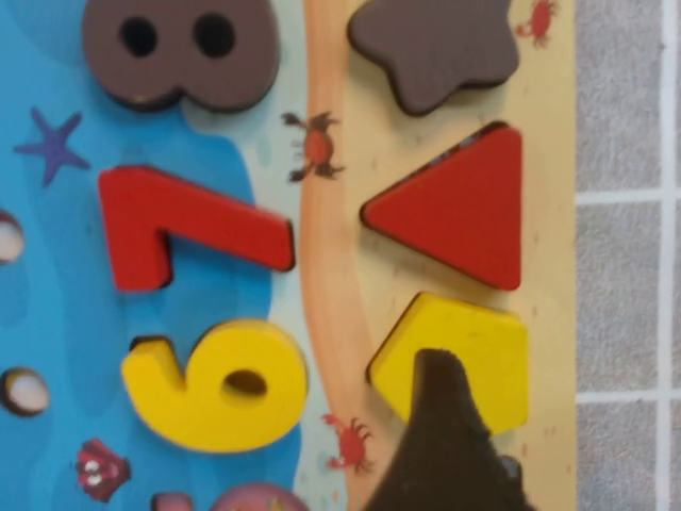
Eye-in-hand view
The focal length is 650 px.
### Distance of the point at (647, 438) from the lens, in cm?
roughly 17.1 centimetres

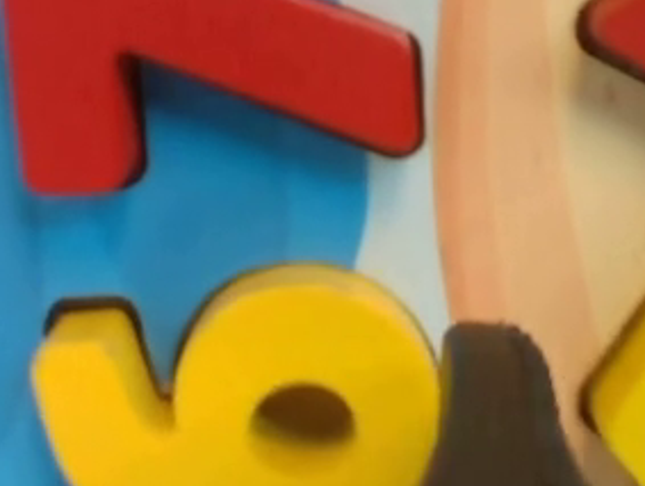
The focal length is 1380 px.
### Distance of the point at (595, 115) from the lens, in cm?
roughly 13.0 centimetres

